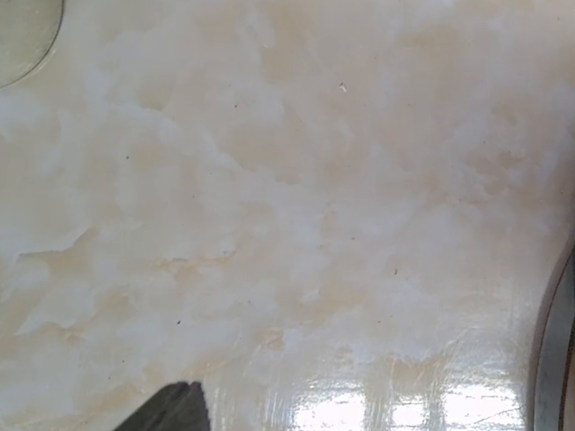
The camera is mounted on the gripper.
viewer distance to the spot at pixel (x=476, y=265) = 24.7 centimetres
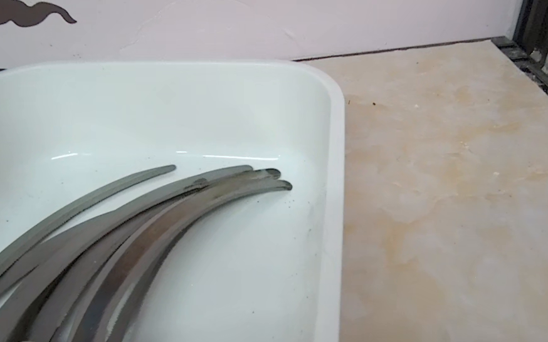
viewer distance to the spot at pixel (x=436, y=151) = 30.9 centimetres
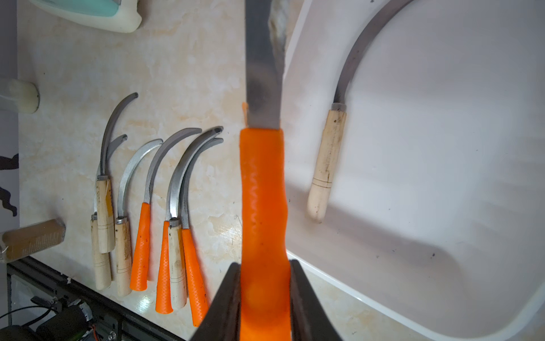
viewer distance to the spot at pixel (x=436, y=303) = 18.6 centimetres
